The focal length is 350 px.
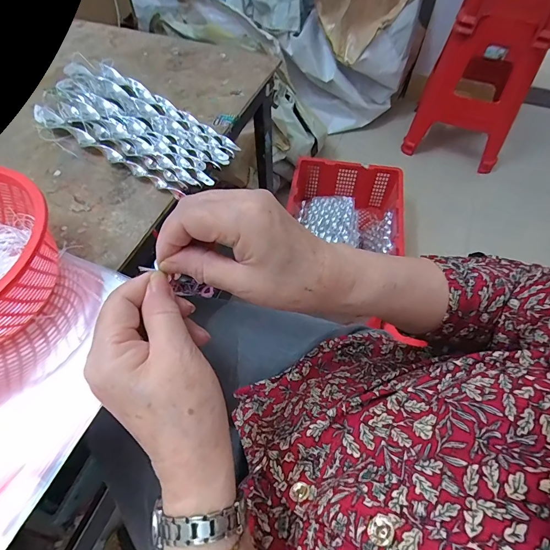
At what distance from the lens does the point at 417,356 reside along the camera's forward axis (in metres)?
0.375

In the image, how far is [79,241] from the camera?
1.242 ft

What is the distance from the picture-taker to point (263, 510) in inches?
9.77

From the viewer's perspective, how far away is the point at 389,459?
23.0 centimetres

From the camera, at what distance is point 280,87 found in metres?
1.346

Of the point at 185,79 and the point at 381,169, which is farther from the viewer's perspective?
the point at 381,169

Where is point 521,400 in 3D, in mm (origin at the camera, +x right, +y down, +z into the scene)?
(141, 72, 198)

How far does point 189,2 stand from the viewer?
143.5 centimetres

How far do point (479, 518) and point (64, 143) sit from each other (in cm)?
57.7

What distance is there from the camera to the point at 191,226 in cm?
20.5

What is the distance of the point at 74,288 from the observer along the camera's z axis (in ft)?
1.174

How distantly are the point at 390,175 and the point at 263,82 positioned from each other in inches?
33.86

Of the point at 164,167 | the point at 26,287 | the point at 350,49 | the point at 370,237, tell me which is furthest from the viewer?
the point at 350,49

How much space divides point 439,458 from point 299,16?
1618 mm

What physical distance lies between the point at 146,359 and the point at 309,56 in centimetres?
158.6

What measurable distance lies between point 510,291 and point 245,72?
0.495m

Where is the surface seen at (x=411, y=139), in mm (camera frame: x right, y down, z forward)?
(661, -657, 1672)

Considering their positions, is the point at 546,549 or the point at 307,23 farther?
the point at 307,23

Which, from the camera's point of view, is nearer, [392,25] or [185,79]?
[185,79]

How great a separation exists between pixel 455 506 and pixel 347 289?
13.3 centimetres

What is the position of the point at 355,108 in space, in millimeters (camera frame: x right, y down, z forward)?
(398, -822, 1712)

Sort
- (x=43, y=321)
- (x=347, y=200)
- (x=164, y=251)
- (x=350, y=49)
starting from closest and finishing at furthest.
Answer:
(x=164, y=251), (x=43, y=321), (x=347, y=200), (x=350, y=49)

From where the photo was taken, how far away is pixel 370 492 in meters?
0.207
